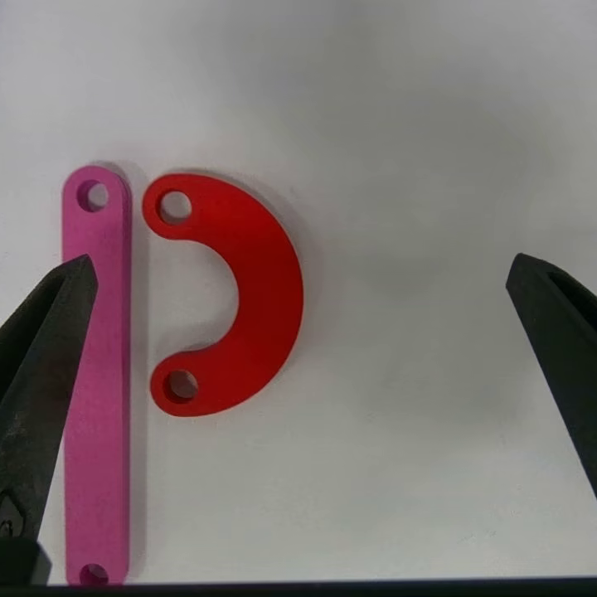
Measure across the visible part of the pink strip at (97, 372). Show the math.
Physical size ≈ 11.6 cm
Endpoints: (97, 166), (97, 564)
Size in the image = 564 - 166 = 398 px
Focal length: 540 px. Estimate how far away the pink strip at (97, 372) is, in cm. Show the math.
Depth = focal length · physical size / size in the image = 540 · 11.6 / 398 = 15.7 cm
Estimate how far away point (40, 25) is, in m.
0.155
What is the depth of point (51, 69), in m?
0.156
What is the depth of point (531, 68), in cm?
14.5
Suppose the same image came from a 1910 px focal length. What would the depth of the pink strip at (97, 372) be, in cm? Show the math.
Depth = focal length · physical size / size in the image = 1910 · 11.6 / 398 = 55.7 cm
